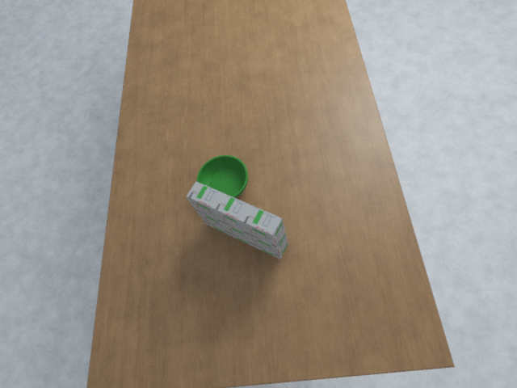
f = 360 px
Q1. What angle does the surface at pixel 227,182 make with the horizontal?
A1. 0 degrees.

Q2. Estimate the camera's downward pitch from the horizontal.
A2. 62 degrees.

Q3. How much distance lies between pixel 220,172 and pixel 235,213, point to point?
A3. 223 millimeters.

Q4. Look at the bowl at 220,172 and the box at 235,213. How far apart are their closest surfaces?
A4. 11 millimeters.

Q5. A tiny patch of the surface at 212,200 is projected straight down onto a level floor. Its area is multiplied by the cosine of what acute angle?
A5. 0 degrees.

